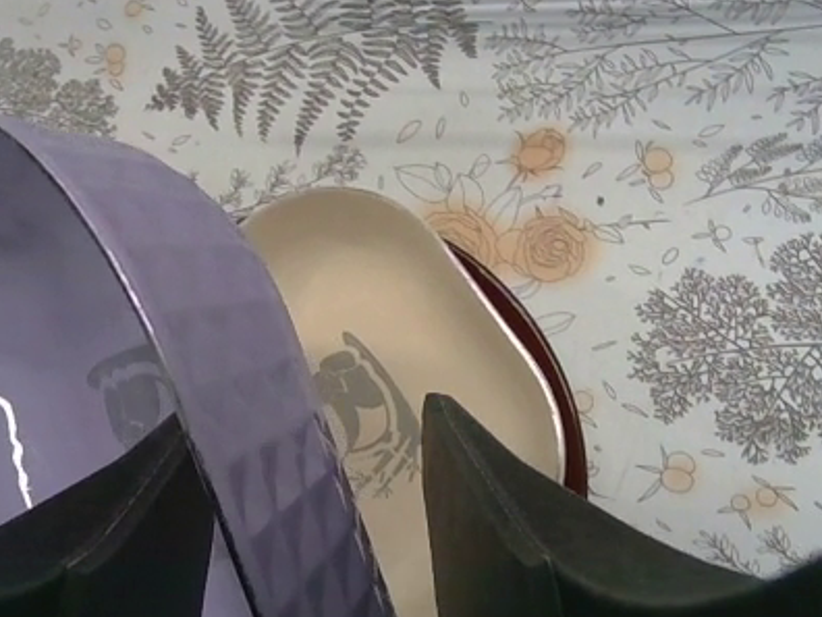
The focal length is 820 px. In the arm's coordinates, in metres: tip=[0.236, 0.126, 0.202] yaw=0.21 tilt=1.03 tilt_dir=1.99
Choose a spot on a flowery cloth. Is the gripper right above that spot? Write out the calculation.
Flowery cloth: pixel (723, 175)
Spot straight below the gripper: (321, 413)
Error right in the image ≈ 0.092 m
Error up in the image ≈ 0.089 m
Image right, in the arm's axes = (cos(yaw), sin(yaw)) = (cos(0.21), sin(0.21)) = (0.978, 0.208)
Image up, in the arm's axes = (-sin(yaw), cos(yaw)) = (-0.208, 0.978)
Move = error right × image right + error up × image up = 0.092 × (0.978, 0.208) + 0.089 × (-0.208, 0.978) = (0.071, 0.106) m
New position = tip + move = (0.236, 0.126) + (0.071, 0.106) = (0.307, 0.232) m
Length of the move = √(0.071² + 0.106²) = 0.128 m
Lined up (within 0.02 m)? 0.128 ≥ 0.02, so no
